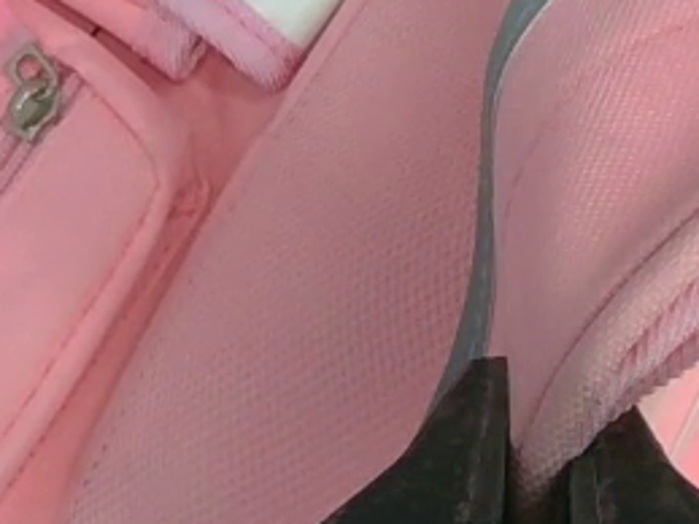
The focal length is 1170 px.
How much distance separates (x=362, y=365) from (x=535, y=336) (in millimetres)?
94

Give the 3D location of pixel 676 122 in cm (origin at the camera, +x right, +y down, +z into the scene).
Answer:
(3.7, -1.6, 12.8)

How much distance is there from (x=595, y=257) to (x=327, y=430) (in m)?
0.102

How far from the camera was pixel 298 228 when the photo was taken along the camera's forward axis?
0.225m

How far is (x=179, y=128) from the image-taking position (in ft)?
0.794

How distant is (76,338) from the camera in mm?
233

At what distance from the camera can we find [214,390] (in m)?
0.226

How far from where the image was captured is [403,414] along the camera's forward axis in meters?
0.205

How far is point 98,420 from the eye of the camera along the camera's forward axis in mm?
237

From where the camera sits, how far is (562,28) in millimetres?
146

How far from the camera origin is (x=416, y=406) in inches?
8.01

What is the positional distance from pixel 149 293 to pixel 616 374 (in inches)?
5.70

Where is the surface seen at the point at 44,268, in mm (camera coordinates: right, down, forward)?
(-56, 1, 234)

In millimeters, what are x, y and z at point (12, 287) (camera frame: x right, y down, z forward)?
(-62, 5, 233)

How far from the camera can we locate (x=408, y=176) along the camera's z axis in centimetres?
21.3
